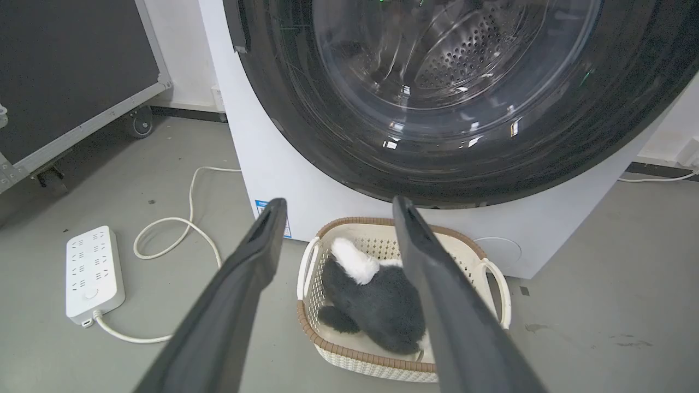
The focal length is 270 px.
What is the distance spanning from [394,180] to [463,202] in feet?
0.348

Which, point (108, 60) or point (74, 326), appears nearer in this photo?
point (74, 326)

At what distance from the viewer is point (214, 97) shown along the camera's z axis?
3.451 ft

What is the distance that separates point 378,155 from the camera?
387 millimetres

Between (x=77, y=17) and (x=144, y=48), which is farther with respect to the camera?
(x=144, y=48)

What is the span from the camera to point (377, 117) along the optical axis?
401 mm

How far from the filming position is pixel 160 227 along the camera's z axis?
2.232ft

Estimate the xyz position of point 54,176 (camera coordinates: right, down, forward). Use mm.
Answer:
(-845, -41, 729)

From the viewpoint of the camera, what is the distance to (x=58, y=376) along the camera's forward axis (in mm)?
422

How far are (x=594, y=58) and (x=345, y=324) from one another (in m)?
0.503

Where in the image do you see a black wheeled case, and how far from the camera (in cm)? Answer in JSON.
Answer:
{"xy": [70, 71], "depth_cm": 69.2}

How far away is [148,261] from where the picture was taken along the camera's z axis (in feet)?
1.984

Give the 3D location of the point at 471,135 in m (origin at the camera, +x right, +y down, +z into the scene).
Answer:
(0.171, -0.075, 0.364)

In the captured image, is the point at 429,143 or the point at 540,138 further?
the point at 429,143

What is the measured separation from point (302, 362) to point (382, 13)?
549 millimetres

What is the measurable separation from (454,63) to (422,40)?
0.054m

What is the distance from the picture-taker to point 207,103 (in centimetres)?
107.9

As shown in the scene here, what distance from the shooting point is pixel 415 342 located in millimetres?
399
